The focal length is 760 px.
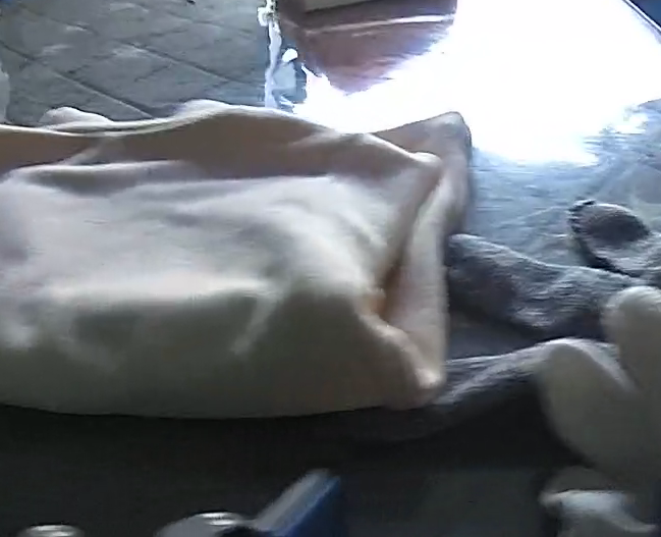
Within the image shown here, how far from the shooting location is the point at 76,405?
0.20 meters

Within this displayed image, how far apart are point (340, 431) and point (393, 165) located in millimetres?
106

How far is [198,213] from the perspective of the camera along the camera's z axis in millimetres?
258

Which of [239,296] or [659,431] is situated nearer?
[659,431]

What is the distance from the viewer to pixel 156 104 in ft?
1.29

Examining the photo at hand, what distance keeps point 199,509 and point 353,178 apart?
12.8cm

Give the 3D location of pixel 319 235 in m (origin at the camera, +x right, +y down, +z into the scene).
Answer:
(-0.003, -0.009, 0.215)

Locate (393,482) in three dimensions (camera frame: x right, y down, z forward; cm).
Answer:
(1.5, 5.4, 18.6)

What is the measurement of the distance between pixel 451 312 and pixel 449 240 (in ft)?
0.10

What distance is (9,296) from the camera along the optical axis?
0.738 ft

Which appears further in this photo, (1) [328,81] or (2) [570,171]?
(1) [328,81]

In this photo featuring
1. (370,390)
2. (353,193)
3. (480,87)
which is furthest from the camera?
(480,87)

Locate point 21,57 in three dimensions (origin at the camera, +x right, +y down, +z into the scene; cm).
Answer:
(-22.8, -14.9, 50.0)

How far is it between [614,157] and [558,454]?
16.8 cm

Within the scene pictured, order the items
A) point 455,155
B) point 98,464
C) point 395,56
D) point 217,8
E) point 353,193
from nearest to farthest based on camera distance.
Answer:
1. point 98,464
2. point 353,193
3. point 455,155
4. point 395,56
5. point 217,8

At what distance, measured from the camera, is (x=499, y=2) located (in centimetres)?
48.6

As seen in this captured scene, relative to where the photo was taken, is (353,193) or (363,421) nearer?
(363,421)

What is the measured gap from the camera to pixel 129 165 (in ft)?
0.95

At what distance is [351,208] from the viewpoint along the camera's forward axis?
24.4 cm

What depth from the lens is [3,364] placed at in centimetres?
20.8

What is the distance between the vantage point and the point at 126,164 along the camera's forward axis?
0.964 feet

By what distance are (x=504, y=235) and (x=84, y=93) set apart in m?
0.28

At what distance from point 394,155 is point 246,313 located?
10.2 centimetres
